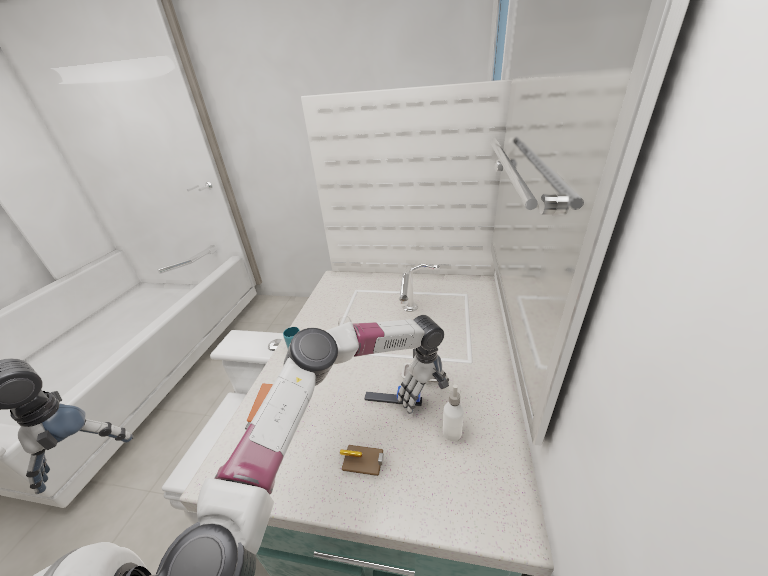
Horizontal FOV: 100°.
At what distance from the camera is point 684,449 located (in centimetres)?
31.4

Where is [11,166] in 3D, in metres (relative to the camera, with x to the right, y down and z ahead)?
(-2.595, -0.846, 2.251)

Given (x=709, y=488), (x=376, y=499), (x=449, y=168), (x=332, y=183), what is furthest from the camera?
(x=332, y=183)

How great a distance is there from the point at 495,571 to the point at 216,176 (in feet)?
8.858

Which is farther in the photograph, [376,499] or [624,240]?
[376,499]

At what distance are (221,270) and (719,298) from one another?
110.01 inches

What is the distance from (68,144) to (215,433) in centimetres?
268.1

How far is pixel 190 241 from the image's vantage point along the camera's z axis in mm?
2786

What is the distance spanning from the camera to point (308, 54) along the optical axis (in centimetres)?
200.8

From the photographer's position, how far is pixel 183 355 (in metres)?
2.193

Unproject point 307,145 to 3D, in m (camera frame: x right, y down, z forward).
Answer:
(-0.547, -1.018, 2.310)

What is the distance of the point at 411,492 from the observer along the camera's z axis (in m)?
0.780

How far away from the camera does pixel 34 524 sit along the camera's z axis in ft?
5.120

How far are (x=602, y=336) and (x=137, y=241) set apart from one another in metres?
3.527

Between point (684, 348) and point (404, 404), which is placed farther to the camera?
point (404, 404)

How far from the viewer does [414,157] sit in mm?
1342

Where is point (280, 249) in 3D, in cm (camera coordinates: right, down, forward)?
(-90.8, -33.8, 283.6)

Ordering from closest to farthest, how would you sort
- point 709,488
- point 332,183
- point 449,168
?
point 709,488 → point 449,168 → point 332,183

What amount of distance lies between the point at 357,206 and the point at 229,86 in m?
1.513

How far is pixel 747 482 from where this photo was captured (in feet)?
0.815

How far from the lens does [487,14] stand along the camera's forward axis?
1.761 metres

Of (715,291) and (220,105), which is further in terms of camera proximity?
(220,105)

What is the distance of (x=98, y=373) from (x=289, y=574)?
1.433m
